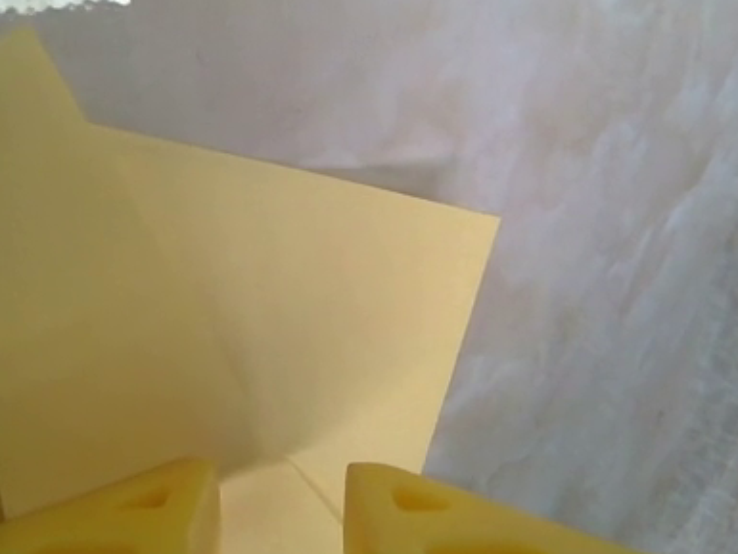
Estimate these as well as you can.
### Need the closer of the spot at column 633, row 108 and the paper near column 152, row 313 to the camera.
The paper near column 152, row 313.

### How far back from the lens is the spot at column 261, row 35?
8.0 centimetres.

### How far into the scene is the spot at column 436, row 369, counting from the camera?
12.8 centimetres.

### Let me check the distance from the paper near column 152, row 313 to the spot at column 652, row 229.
14.2 centimetres.

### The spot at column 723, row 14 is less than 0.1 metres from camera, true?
No.

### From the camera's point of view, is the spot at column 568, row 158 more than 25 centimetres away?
No.

